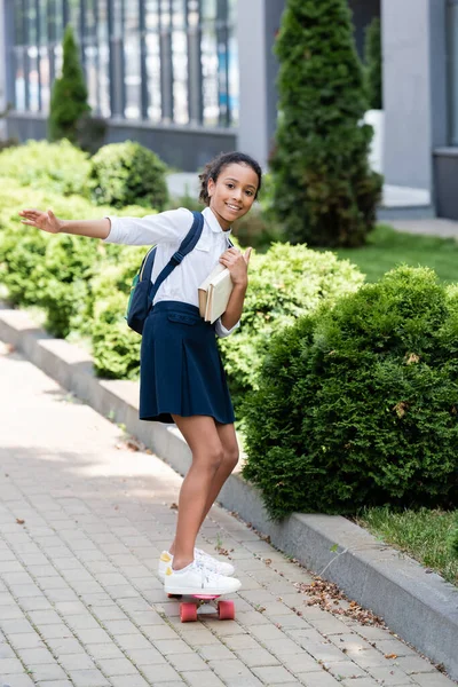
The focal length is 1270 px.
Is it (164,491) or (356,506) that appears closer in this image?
(356,506)

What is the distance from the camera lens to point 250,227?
14.9 meters

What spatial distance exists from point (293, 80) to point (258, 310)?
849 centimetres

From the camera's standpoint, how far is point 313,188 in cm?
1508

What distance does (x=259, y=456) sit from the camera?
590 cm

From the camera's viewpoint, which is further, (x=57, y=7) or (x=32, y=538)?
(x=57, y=7)

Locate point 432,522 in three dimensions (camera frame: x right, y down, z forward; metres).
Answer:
(0.89, 0.78, 5.57)

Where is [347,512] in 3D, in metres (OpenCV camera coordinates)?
(0.54, 0.77, 5.78)

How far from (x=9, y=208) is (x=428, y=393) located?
8678mm

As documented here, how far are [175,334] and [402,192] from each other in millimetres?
16015

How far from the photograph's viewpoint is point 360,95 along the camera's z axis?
50.2ft

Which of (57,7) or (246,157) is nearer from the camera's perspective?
(246,157)

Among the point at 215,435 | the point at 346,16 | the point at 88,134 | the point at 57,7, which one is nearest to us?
the point at 215,435

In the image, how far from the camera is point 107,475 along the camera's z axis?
7.36m

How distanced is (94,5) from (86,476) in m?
30.3

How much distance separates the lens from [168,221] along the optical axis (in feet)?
16.3

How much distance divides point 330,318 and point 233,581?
4.67 feet

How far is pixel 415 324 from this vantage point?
570 centimetres

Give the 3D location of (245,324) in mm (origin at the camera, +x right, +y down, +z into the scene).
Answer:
(95, -108, 7262)

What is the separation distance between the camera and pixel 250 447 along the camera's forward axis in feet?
19.6

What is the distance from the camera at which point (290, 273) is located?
23.8ft

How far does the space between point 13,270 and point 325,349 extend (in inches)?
284

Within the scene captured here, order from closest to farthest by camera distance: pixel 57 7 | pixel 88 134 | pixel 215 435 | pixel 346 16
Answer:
pixel 215 435 → pixel 346 16 → pixel 88 134 → pixel 57 7
